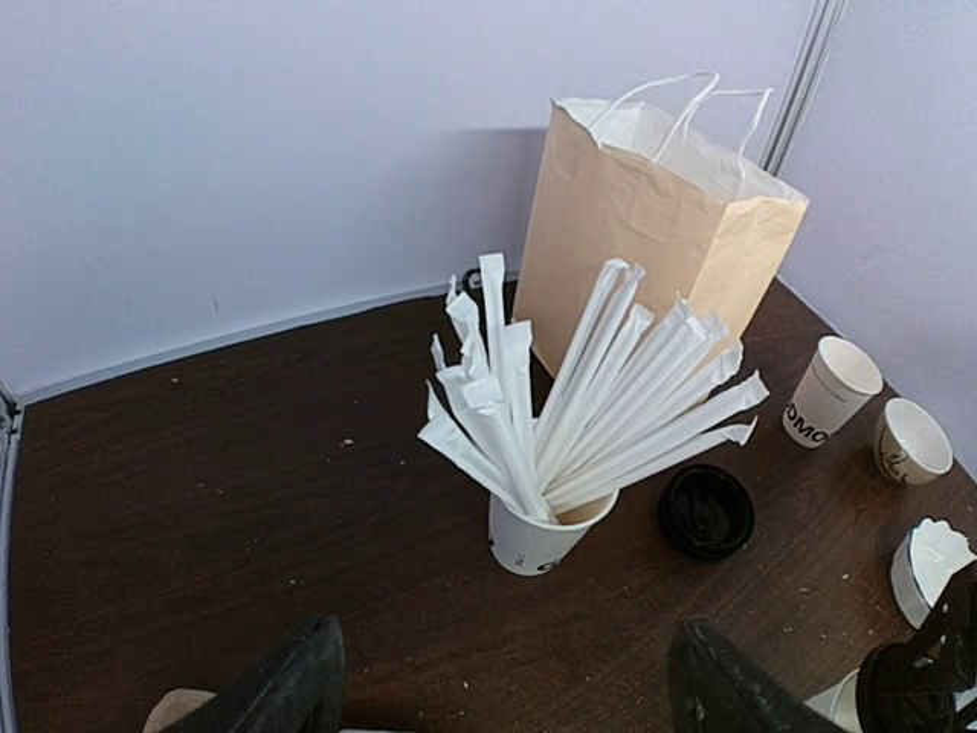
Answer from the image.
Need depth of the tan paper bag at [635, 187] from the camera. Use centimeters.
34.2 centimetres
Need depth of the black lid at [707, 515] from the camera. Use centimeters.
42.8 centimetres
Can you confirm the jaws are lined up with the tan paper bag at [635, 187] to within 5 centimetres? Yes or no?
No
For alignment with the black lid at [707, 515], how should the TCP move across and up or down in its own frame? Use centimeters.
18.1 centimetres to the right, 19.9 centimetres down
